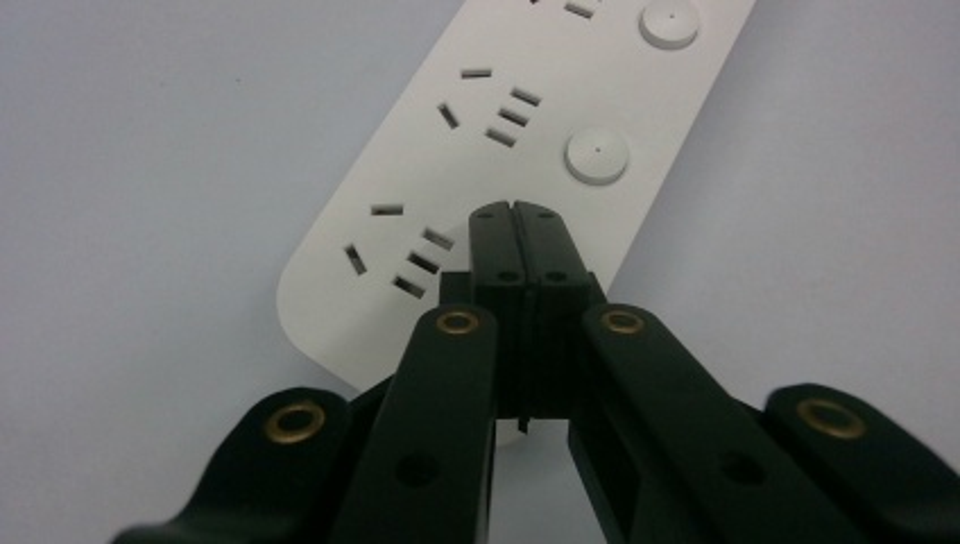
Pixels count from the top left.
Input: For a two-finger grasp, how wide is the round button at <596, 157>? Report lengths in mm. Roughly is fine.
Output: 15 mm
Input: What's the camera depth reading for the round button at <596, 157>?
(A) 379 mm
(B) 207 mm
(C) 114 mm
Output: (C)
